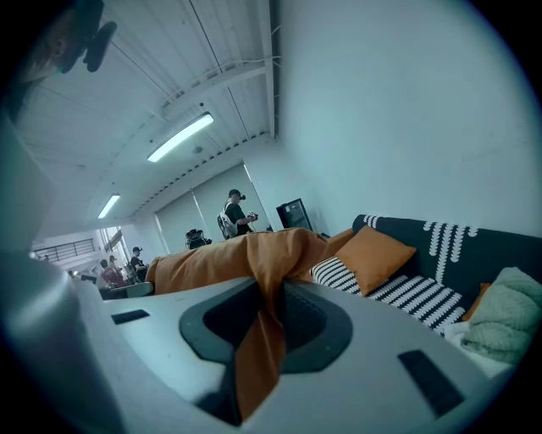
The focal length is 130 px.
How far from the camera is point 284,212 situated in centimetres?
232.2

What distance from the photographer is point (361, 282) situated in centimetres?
62.5

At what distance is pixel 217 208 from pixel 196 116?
2.131 meters

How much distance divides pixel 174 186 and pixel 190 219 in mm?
1022

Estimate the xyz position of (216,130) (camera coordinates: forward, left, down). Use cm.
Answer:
(201.8, 100.8, -156.0)

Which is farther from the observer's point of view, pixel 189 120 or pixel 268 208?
pixel 268 208

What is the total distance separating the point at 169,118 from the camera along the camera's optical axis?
1258 millimetres

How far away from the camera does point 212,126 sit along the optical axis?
1885mm

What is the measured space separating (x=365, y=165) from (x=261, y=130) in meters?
2.559

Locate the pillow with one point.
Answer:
(264,280)

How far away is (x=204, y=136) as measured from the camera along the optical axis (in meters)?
2.014

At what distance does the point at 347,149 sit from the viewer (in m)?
0.948

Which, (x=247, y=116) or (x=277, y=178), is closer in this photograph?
(x=247, y=116)

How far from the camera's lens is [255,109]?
189.9cm

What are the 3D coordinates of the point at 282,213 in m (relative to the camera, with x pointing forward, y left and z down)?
(2.471, -0.223, -0.024)

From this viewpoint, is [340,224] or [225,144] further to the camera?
[225,144]

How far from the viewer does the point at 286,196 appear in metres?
2.894

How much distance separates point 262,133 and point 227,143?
854 mm
